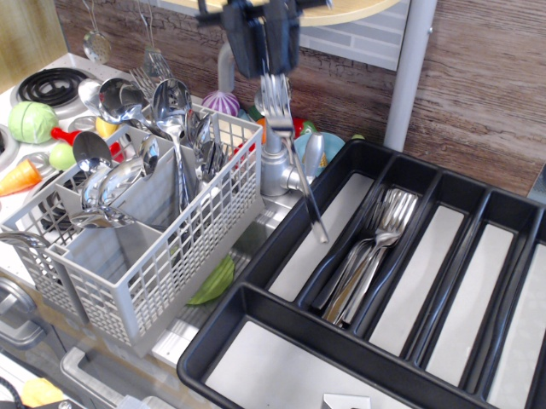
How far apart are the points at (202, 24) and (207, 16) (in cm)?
0.7
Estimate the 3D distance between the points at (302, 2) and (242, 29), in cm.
4.5
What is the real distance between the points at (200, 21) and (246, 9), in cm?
3.8
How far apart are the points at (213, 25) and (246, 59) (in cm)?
3.8
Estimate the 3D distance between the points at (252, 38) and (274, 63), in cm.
3.5
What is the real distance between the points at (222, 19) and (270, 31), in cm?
4.4
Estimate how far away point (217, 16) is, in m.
0.369
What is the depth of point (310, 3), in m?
0.339
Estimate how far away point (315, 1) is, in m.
0.338
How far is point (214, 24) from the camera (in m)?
0.372
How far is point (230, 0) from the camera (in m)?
0.360
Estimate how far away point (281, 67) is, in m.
0.355
